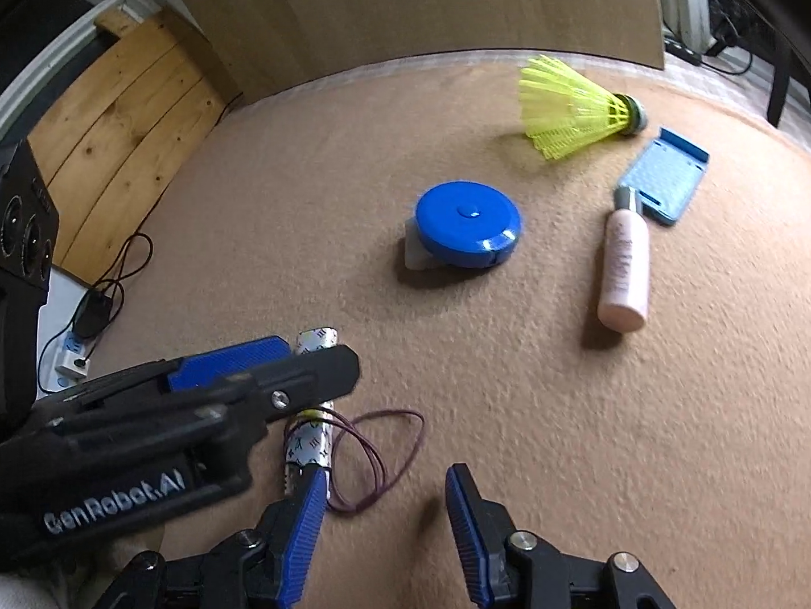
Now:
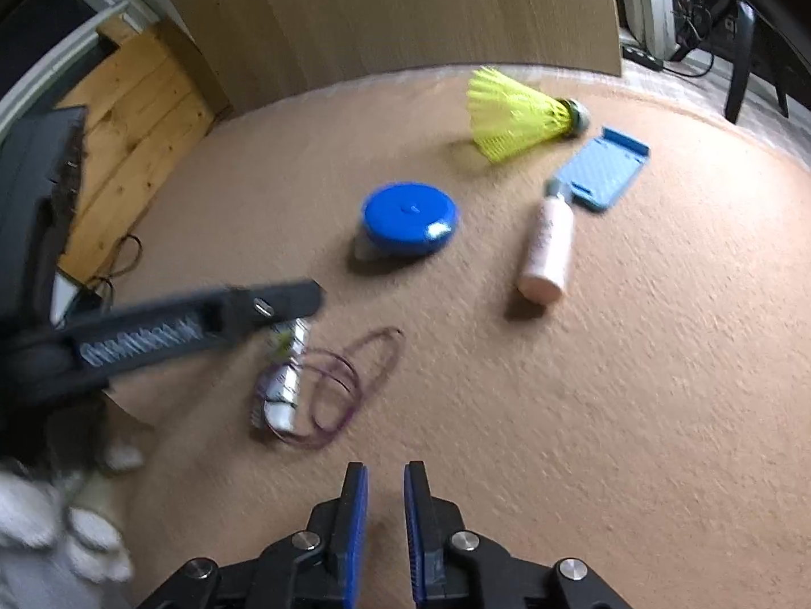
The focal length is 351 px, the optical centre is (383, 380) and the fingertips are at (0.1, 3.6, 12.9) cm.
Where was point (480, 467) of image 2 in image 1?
[555, 514]
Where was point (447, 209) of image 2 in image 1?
[510, 215]
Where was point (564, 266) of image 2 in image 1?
[645, 291]
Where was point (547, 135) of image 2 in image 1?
[608, 133]
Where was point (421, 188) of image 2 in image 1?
[478, 189]
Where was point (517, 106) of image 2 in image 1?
[579, 101]
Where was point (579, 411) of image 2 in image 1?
[654, 451]
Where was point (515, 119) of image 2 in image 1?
[577, 115]
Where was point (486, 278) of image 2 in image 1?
[558, 298]
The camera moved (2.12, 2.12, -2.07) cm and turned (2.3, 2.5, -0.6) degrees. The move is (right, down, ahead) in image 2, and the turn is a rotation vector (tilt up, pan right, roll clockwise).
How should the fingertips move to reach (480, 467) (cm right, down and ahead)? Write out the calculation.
Match in image 1: (555, 514)
Lens distortion: too large to triangulate
Estimated depth ≈ 13.9 cm
Right of the camera ≈ 4.0 cm
Down from the camera ≈ 3.6 cm
Offset = (right, down, depth) − fingertips = (4.0, 3.6, 13.9) − (0.1, 3.6, 12.9) = (3.9, 0.0, 1.0) cm
Between the fingers? maybe
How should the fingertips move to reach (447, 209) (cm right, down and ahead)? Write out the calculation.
Match in image 1: (510, 215)
Lens distortion: too large to triangulate
Estimated depth ≈ 17.5 cm
Right of the camera ≈ 3.5 cm
Down from the camera ≈ -9.4 cm
Offset = (right, down, depth) − fingertips = (3.5, -9.4, 17.5) − (0.1, 3.6, 12.9) = (3.4, -13.0, 4.6) cm
Between the fingers? no
